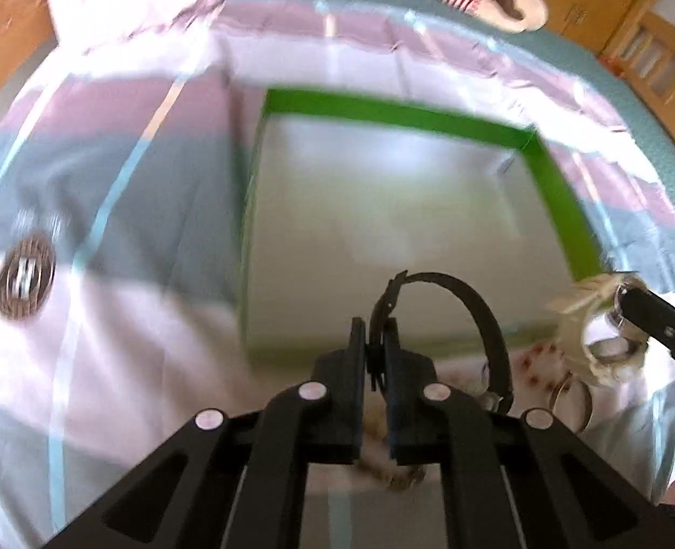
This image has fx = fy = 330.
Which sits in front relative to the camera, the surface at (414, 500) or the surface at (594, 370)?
The surface at (594, 370).
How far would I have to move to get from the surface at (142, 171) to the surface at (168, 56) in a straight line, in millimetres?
225 mm.
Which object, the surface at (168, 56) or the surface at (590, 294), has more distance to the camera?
The surface at (168, 56).
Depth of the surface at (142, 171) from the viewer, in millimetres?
258 mm.
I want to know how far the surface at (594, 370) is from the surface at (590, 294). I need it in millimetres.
38 mm.
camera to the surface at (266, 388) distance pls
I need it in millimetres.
202 mm.
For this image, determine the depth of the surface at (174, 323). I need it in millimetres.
209 mm.
